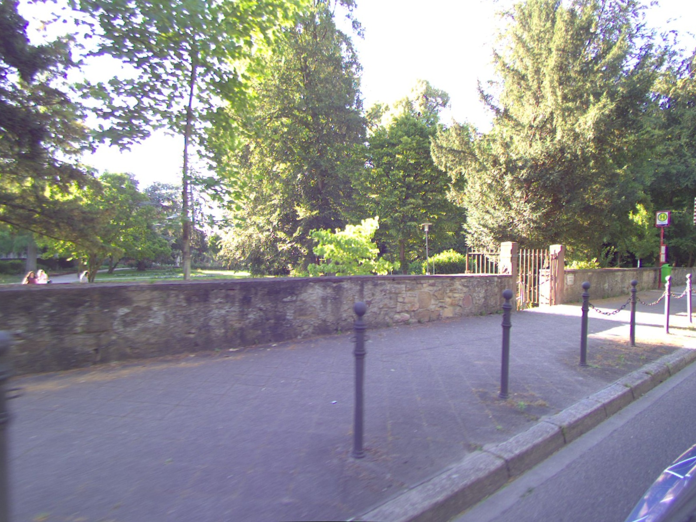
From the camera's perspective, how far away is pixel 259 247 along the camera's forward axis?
2872 cm

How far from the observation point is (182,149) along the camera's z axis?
7.76 m

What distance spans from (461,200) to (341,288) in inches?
428

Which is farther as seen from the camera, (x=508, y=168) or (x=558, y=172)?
(x=508, y=168)

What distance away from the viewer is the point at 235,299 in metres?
5.82

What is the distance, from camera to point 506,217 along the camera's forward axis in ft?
48.0

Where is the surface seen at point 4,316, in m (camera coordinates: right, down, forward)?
(-3.41, 0.53, 4.16)

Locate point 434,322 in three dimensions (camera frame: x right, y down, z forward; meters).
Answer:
(1.62, 1.11, 8.17)

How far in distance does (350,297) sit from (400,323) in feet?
4.15

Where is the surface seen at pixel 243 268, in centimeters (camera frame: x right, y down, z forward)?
(-690, 47, 2830)

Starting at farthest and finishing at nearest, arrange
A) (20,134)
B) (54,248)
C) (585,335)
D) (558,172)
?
(54,248) > (558,172) > (20,134) > (585,335)

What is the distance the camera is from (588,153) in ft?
40.6

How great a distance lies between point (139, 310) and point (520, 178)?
11385 millimetres

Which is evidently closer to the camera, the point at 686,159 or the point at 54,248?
the point at 686,159

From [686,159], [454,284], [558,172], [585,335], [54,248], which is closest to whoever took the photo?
[585,335]

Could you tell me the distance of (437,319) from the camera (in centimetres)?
857

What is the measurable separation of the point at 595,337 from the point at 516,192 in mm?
6839

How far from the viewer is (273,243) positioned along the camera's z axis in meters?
27.7

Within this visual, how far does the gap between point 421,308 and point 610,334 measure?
10.7 feet

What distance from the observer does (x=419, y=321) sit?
822 cm

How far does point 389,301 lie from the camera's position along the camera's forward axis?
25.4 feet

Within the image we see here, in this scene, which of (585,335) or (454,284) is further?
(454,284)

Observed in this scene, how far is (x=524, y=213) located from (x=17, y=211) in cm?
1609
